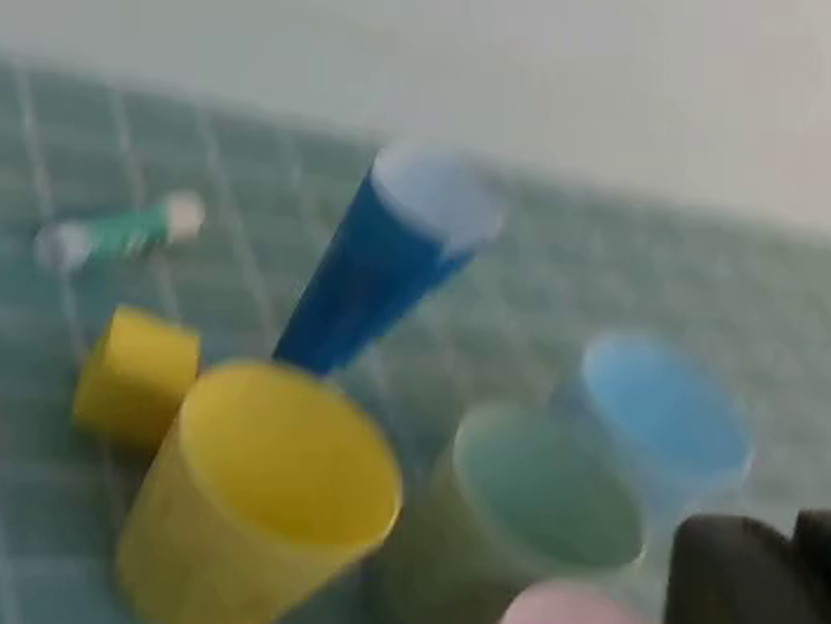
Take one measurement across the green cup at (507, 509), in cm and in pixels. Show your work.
True size ≈ 9.5 cm
Edges: (373, 580), (604, 459)
Apparent size = √((604 - 373)² + (580 - 459)²) = 261 px
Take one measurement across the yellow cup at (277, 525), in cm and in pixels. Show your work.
True size ≈ 6.8 cm
Edges: (155, 464), (351, 562)
Apparent size = √((351 - 155)² + (562 - 464)²) = 219 px
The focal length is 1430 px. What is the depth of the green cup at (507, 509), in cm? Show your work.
Distance from the camera = focal length × true size / apparent size = 1430 × 9.5 / 261 = 52.0 cm
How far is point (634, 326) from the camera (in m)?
0.760
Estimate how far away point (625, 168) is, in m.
0.847
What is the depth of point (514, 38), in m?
0.745
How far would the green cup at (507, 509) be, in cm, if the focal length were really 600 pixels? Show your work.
Distance from the camera = focal length × true size / apparent size = 600 × 9.5 / 261 = 21.8 cm
